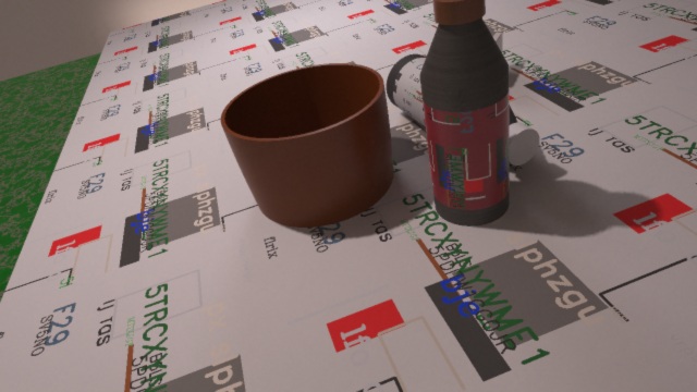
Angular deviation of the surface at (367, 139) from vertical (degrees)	2°
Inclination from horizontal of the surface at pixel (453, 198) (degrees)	90°
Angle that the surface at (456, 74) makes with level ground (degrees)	65°
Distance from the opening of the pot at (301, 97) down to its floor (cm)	7.5 cm
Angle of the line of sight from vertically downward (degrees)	55°
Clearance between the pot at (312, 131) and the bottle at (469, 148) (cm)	3.9 cm
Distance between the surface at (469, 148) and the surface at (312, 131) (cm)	19.9 cm
